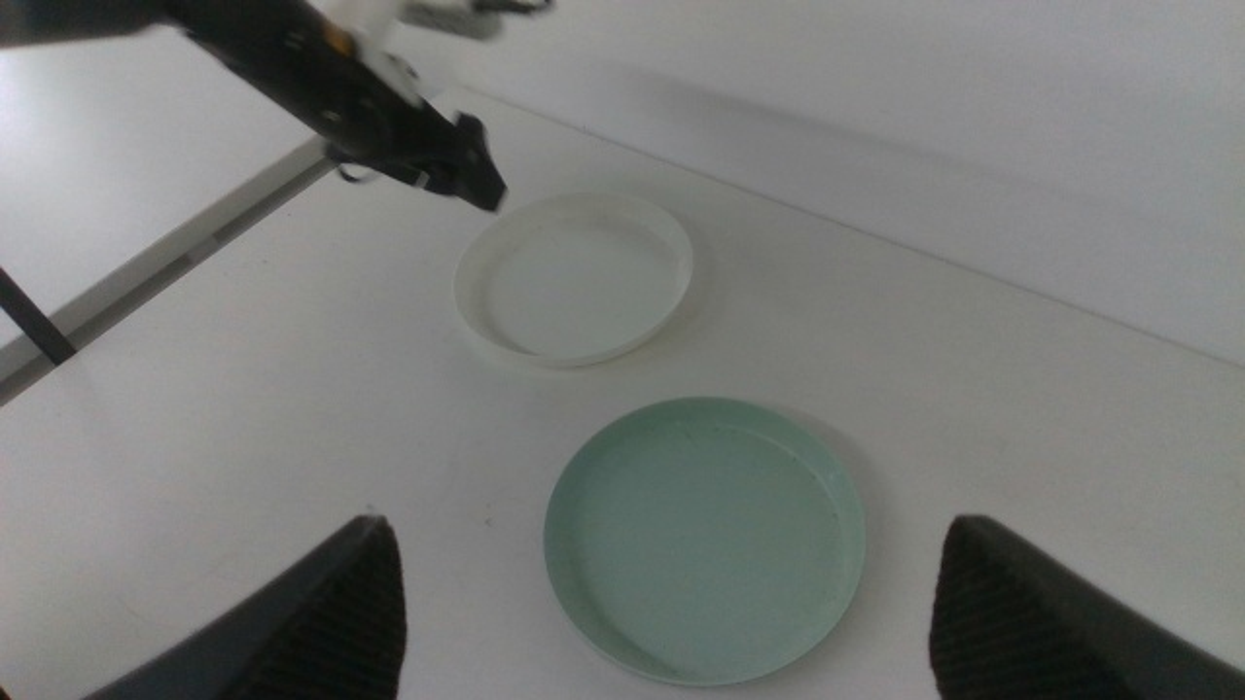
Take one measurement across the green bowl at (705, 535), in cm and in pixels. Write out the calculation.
True size ≈ 18.6 cm
Edge pixels: (543, 541), (864, 541)
Size in the image = 864 - 543 = 321 px
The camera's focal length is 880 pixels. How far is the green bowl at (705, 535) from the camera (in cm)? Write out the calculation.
Depth = focal length · true size / size in the image = 880 · 18.6 / 321 = 51.0 cm
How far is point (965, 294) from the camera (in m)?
0.643
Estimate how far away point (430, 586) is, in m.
0.521
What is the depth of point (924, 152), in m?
0.608
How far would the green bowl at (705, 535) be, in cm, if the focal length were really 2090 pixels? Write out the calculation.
Depth = focal length · true size / size in the image = 2090 · 18.6 / 321 = 121.1 cm
